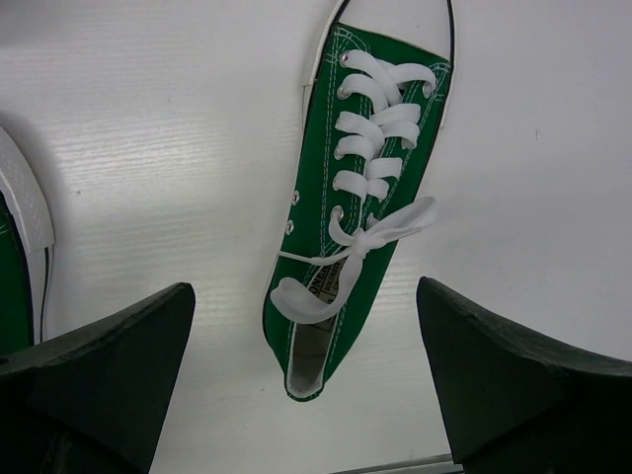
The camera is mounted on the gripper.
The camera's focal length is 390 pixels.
so is the green canvas sneaker at x=378, y=79 left of the tool tip or what
Return a boolean.
False
What depth would a depth sensor at the camera report for the green canvas sneaker at x=378, y=79 in inches? Roughly is fine.
Maybe 8 inches.
